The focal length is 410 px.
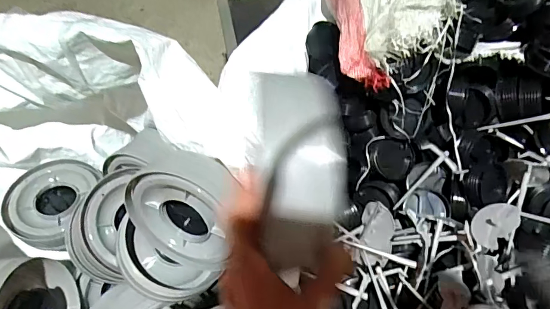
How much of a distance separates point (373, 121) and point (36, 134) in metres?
0.60

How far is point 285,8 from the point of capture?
70.9cm

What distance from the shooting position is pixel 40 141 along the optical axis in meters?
0.74

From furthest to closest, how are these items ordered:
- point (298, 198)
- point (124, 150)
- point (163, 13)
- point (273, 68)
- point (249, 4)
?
point (163, 13) → point (249, 4) → point (124, 150) → point (273, 68) → point (298, 198)

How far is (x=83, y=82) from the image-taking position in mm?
598

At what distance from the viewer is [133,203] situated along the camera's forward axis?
0.52 meters

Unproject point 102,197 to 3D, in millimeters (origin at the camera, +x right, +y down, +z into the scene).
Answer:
(-247, 62, 586)

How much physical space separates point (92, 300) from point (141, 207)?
0.26 meters

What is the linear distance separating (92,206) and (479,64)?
0.62 m

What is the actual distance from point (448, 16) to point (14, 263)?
67.4 cm

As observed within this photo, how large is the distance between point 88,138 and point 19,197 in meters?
0.15

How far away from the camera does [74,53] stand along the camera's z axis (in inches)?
21.70

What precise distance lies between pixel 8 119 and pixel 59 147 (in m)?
0.09

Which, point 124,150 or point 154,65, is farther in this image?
point 124,150

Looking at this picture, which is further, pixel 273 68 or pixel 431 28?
pixel 273 68

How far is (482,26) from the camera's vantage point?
0.61 meters

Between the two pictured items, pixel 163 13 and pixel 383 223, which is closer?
pixel 383 223

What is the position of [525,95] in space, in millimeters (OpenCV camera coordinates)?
(380, -89, 622)

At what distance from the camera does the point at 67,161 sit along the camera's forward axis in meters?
0.74

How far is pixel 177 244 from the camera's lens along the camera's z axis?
1.745 feet

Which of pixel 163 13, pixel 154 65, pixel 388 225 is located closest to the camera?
pixel 154 65

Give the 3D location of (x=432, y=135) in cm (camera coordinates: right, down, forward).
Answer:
(25.4, -3.1, 66.2)

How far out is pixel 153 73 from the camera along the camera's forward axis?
527 mm
